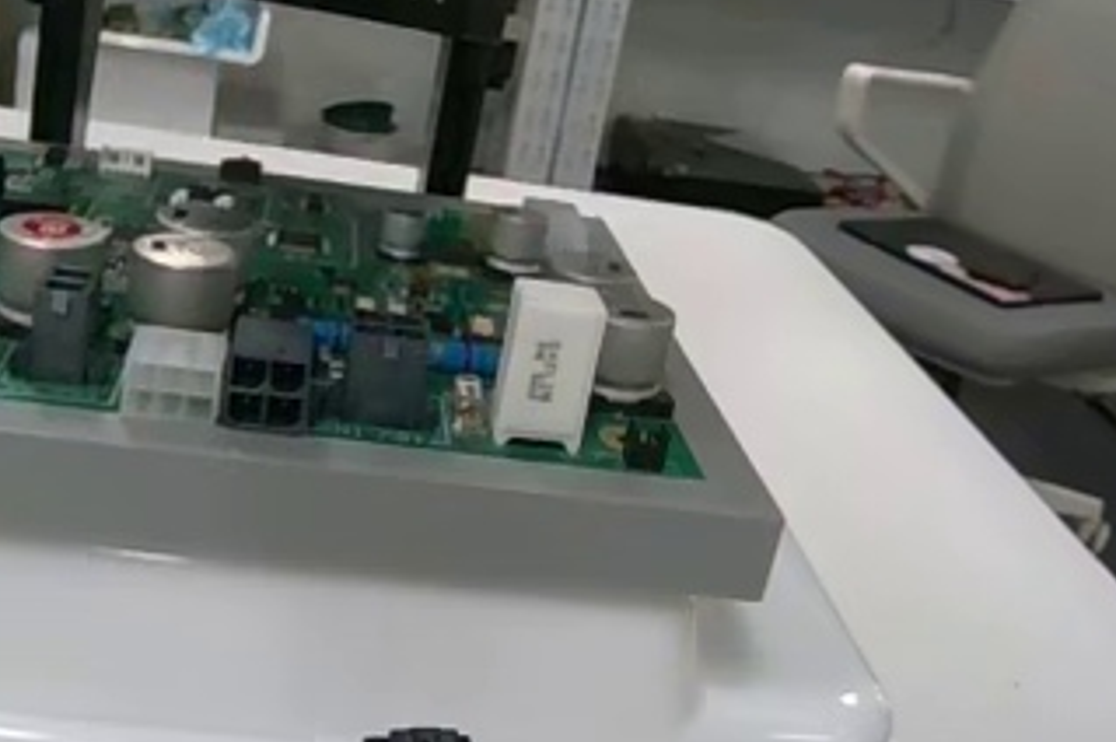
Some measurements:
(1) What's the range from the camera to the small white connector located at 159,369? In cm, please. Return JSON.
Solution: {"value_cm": 20.8}
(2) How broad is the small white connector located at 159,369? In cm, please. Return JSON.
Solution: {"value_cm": 1.4}
